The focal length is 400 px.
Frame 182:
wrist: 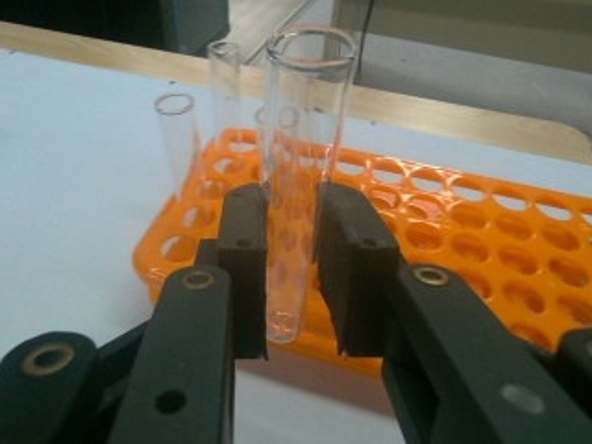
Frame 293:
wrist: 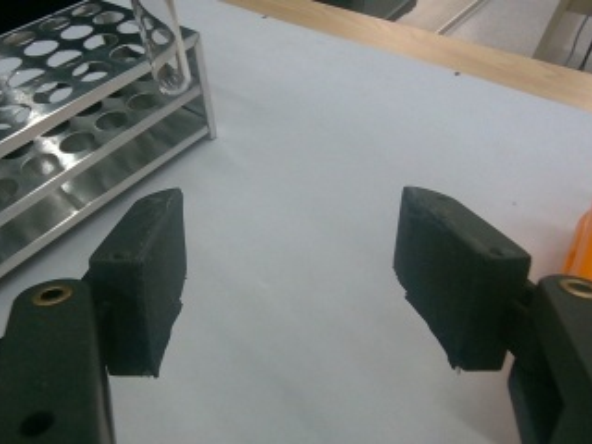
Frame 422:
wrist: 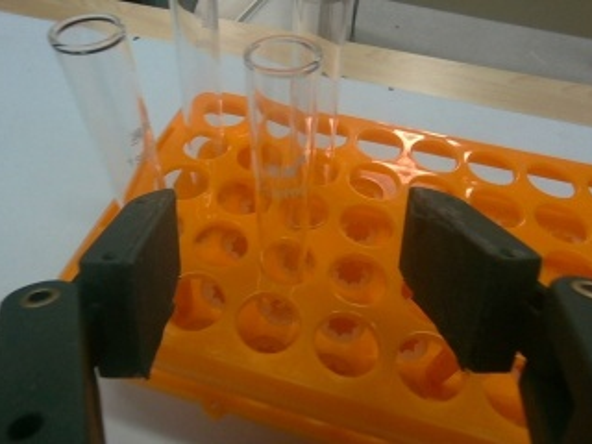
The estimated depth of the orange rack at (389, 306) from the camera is 12.1 centimeters.
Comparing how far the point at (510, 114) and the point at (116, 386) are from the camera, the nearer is the point at (116, 386).
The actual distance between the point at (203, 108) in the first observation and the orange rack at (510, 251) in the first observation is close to 27.5 centimeters.
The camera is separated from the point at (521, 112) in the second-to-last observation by 30.3 centimeters.
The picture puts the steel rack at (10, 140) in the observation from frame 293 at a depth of 16.5 centimeters.
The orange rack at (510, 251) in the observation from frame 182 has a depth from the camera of 20.7 centimeters.
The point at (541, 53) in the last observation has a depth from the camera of 191.6 centimeters.
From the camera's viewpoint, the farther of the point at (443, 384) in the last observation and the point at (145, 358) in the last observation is the point at (443, 384) in the last observation.
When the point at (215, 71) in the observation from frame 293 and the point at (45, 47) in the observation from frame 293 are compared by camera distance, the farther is the point at (215, 71) in the observation from frame 293.
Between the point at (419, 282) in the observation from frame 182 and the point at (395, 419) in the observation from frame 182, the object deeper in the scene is the point at (395, 419) in the observation from frame 182.
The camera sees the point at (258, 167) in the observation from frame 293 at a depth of 26.1 centimeters.
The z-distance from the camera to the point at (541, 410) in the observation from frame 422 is 6.7 centimeters.
